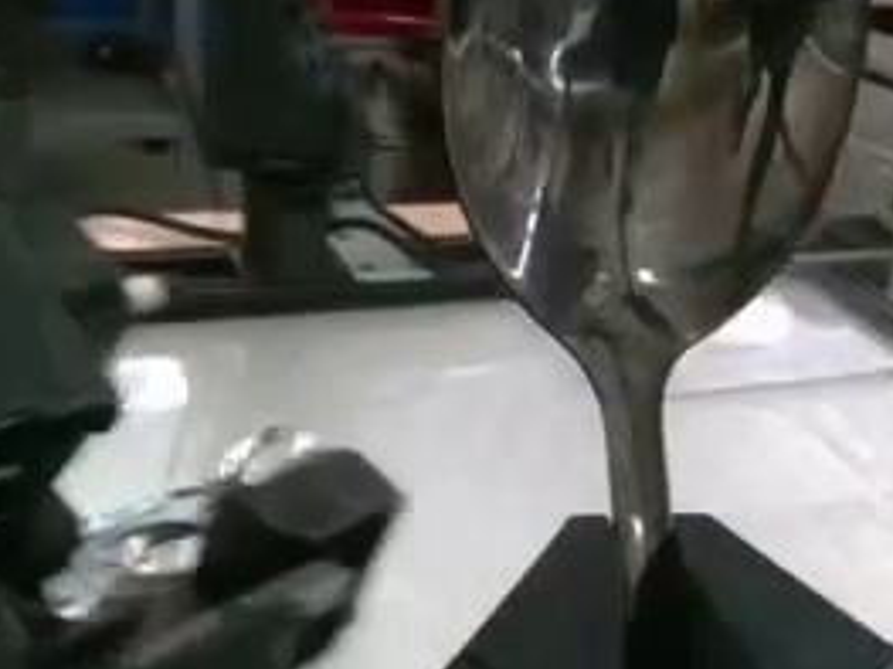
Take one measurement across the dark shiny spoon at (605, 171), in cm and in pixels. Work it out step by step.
Real size ~ 3.8 cm
Edges: (453, 171), (833, 171)
Size in pixels = 833 - 453 = 380 px
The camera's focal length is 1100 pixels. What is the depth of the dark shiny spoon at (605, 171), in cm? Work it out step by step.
Distance = focal length * real size / size in pixels = 1100 * 3.8 / 380 = 11.0 cm
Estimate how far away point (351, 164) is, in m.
0.635
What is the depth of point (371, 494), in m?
0.216
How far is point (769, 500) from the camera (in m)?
0.517
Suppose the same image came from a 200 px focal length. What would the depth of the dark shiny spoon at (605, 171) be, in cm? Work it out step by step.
Distance = focal length * real size / size in pixels = 200 * 3.8 / 380 = 2.0 cm
